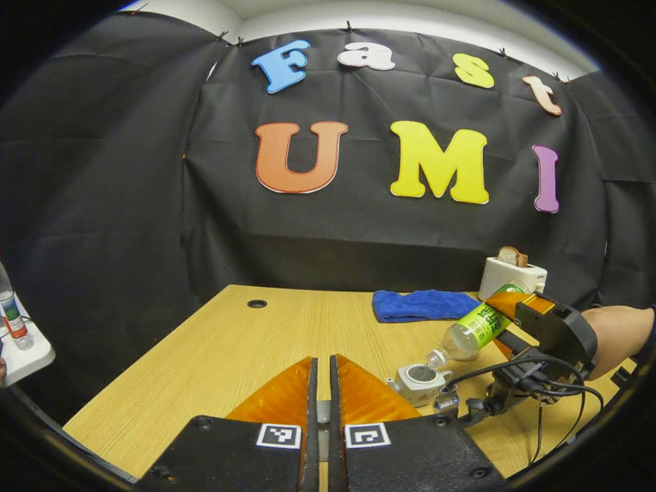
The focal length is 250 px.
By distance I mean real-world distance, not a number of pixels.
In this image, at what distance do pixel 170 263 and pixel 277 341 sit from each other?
52.6 cm

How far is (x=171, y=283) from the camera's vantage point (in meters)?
0.697

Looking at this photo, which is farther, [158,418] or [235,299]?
[235,299]

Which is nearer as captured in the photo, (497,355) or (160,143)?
(497,355)

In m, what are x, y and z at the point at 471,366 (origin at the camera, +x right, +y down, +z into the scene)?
(0.267, 0.245, 0.339)

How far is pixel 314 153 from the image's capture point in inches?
29.62

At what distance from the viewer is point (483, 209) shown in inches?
27.39

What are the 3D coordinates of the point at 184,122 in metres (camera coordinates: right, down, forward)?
(-0.523, -0.535, 0.685)

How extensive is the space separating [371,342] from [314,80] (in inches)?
39.24

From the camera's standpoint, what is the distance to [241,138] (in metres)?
0.757

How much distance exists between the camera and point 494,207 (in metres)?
0.688

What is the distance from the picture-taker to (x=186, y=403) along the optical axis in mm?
212

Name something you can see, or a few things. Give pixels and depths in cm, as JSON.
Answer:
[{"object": "white toaster", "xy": [511, 275], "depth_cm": 53.4}, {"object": "black cloth wall", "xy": [122, 208], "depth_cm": 52.1}, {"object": "teapot", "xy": [419, 379], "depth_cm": 25.9}, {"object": "bottle", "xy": [473, 329], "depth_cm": 24.7}]

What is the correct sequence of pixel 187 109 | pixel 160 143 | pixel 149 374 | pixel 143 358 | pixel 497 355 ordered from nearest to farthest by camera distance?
pixel 149 374 < pixel 143 358 < pixel 497 355 < pixel 160 143 < pixel 187 109

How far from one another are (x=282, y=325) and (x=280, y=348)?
0.100 meters

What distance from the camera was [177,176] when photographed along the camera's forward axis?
2.303 feet

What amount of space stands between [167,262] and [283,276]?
1.322 feet

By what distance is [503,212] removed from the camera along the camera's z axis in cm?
68.2
